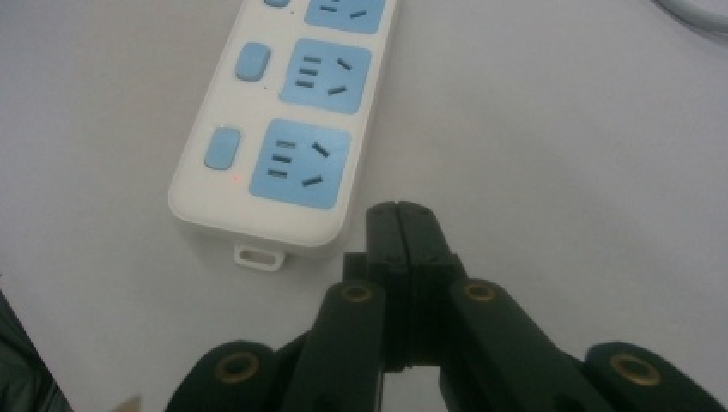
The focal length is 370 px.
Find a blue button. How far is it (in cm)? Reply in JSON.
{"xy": [225, 136], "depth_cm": 15.1}
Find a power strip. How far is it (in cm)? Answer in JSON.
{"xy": [261, 189], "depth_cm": 14.4}
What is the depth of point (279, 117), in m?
0.153
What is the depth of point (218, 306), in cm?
15.8
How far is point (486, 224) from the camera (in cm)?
17.0
